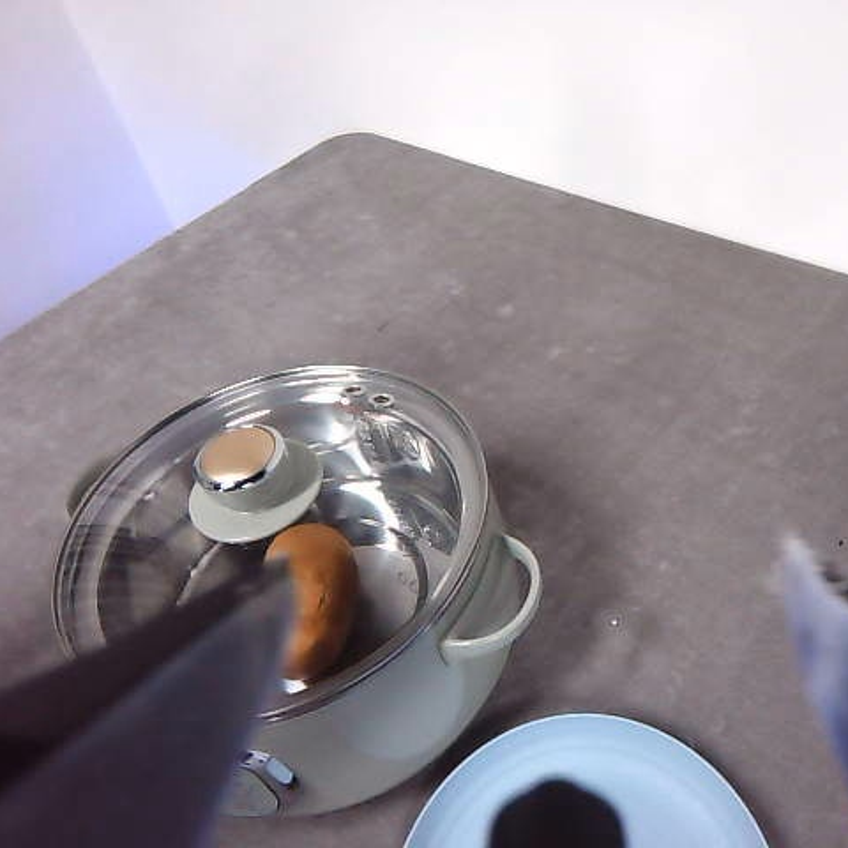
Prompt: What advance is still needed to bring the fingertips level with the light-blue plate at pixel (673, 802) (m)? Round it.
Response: 0.22 m

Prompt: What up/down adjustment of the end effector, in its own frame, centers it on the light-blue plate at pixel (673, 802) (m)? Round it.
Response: 0.28 m down

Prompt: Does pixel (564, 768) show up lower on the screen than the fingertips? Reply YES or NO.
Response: YES

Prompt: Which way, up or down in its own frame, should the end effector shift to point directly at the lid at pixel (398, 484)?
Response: down

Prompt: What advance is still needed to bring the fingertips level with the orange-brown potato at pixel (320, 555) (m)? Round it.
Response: 0.29 m

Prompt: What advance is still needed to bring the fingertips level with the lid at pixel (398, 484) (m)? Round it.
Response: 0.37 m

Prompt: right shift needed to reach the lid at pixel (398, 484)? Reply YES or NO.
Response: NO

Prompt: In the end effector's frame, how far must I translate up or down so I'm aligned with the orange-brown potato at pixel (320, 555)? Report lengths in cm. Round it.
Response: 17 cm down

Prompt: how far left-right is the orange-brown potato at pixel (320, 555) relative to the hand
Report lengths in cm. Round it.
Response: 13 cm to the left

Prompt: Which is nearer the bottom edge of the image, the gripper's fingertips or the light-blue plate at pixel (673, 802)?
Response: the light-blue plate at pixel (673, 802)

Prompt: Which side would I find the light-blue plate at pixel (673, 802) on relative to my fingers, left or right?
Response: right

